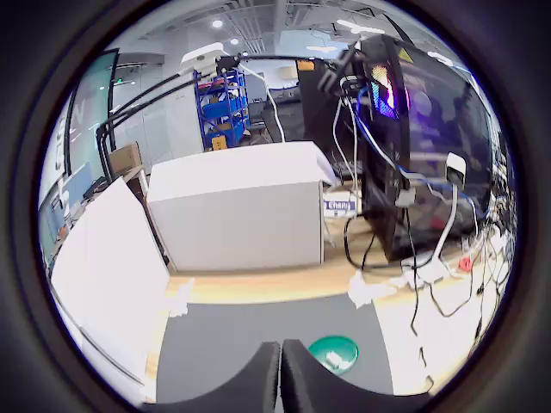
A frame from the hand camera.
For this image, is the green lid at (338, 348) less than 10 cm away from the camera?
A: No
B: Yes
A
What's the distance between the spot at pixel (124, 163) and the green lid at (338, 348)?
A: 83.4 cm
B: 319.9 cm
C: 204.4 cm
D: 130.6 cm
C
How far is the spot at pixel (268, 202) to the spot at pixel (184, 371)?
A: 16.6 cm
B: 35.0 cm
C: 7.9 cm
B
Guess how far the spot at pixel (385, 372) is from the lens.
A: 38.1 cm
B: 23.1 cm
B
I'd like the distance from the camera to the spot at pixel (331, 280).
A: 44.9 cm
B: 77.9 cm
A
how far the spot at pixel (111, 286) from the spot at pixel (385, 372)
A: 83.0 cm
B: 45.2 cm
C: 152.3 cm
B
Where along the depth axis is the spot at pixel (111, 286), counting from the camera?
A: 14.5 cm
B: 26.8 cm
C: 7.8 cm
B
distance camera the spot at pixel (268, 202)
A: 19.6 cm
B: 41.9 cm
B
